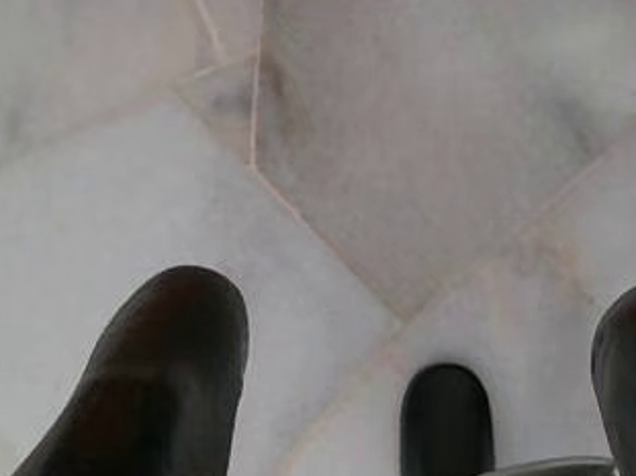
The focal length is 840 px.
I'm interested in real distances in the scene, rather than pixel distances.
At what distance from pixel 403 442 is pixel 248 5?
1.184 feet

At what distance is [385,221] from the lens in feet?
2.12

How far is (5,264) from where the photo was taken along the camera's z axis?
2.175 ft

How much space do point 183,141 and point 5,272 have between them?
0.17 metres

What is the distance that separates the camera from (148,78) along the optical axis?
668 millimetres

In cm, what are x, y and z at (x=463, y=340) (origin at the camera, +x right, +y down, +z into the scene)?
(11.3, 7.9, 63.6)

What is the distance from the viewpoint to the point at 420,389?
0.62m

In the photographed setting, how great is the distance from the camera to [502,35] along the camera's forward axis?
657 millimetres

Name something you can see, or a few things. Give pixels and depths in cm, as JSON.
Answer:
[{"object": "pale marble floor", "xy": [13, 111], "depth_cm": 67.3}]

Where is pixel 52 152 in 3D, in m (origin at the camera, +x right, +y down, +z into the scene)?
(-0.207, -0.066, 0.668)

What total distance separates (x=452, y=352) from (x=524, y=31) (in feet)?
0.85

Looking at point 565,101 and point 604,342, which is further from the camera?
point 565,101

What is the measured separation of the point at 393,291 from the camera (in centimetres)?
64.2

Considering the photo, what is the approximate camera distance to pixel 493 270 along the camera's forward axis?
0.64m

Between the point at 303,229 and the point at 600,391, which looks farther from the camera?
the point at 303,229

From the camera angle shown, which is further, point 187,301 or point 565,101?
point 565,101

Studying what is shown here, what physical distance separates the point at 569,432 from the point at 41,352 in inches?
16.31

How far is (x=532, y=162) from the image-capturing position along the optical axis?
0.65 meters
